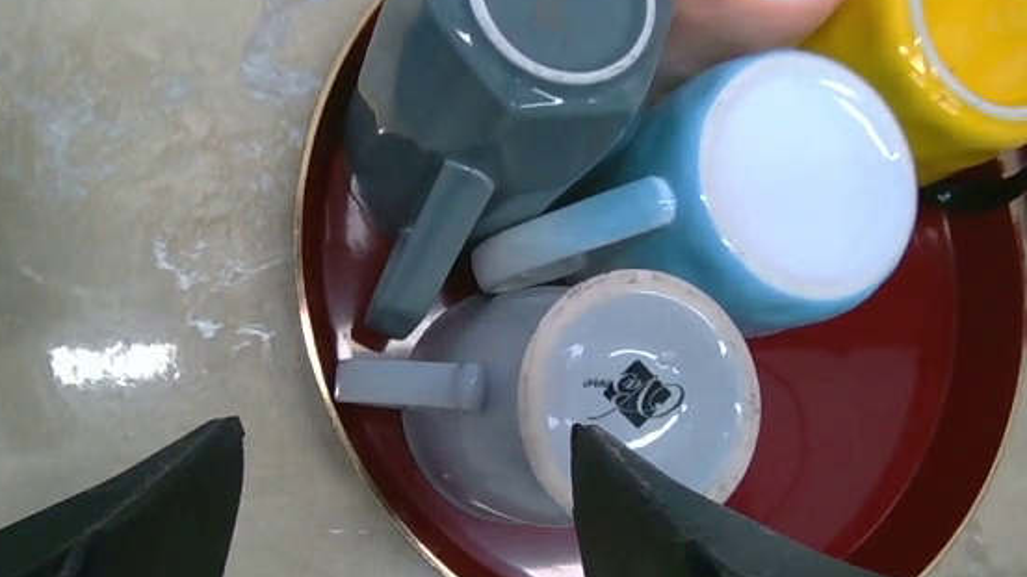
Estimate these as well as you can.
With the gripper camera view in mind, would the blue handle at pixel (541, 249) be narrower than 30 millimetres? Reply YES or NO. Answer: YES
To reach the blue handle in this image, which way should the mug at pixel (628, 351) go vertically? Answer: up
